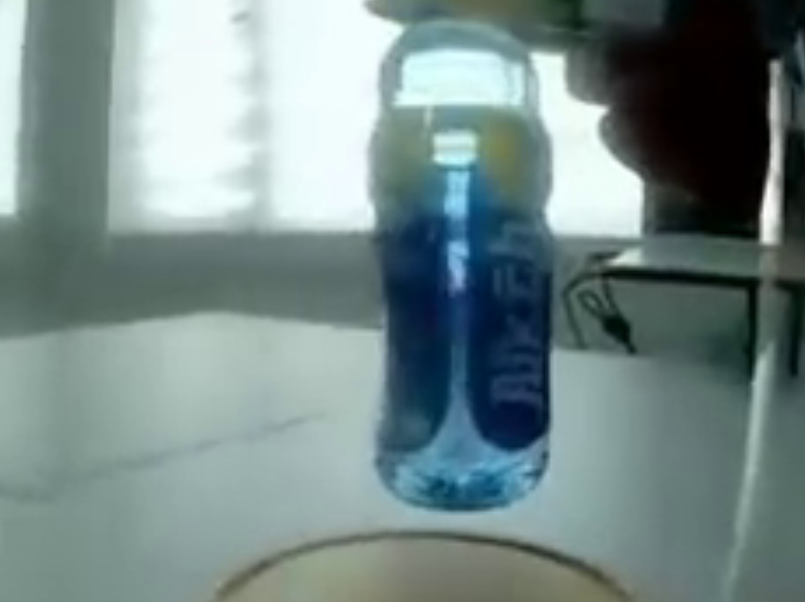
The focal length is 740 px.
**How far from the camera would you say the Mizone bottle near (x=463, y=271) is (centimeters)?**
It's roughly 25.9 cm from the lens.

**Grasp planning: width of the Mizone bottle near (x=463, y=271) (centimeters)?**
6.7 cm

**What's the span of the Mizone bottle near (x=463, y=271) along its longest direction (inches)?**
Around 7.2 in long.

